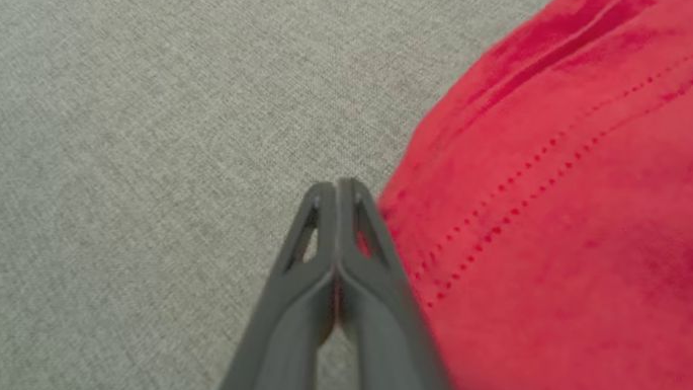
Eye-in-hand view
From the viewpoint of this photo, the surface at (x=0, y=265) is 6.0 inches away.
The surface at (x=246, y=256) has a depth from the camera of 5.6 inches.
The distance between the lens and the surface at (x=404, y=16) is 7.3 inches.
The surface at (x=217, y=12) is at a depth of 7.8 inches.
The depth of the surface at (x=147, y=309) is 5.4 inches.
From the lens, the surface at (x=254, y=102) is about 6.7 inches away.
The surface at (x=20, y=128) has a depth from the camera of 7.1 inches.
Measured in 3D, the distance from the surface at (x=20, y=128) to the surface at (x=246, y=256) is 4.4 inches.
